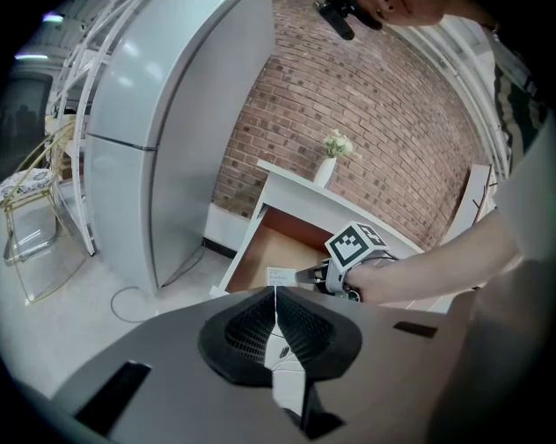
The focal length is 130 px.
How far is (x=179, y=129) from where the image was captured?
0.318m

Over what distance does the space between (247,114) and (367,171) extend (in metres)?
0.865

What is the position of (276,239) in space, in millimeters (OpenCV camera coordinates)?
(-5, 61, 456)

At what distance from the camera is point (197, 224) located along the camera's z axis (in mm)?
780

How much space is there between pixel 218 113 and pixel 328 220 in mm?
636

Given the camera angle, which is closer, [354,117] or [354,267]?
[354,267]

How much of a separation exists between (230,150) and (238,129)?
14.8 centimetres

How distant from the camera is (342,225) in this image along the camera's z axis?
33.3 cm

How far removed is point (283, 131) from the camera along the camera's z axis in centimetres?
72.4

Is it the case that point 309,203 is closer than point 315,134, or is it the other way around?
point 309,203

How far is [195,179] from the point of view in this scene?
0.564 metres

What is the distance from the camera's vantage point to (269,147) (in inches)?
30.09

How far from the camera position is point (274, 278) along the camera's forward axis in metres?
0.341

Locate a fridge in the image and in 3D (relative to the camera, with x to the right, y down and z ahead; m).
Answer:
[164, 145], at (-0.344, -0.234, 0.293)

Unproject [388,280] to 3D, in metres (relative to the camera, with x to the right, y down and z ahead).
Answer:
(0.168, 0.088, 0.159)

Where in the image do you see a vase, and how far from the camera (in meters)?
(325,170), 0.702 meters

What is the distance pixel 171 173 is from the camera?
383mm

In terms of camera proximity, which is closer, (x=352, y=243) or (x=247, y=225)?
(x=352, y=243)

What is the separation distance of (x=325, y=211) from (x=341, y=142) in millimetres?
485
